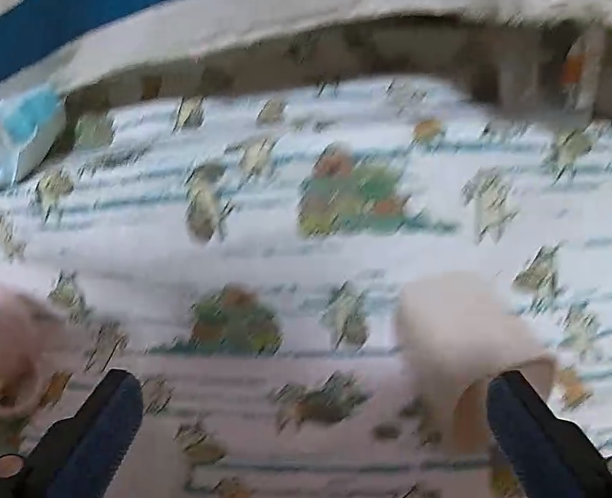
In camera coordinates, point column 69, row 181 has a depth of 30.3cm.
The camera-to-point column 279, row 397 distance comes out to 29.2cm.
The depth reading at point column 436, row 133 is 28.2cm.
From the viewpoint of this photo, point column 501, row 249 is 30.5cm away.
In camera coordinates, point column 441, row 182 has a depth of 29.0cm.
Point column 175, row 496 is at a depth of 22.4cm.
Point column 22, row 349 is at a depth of 30.3cm.
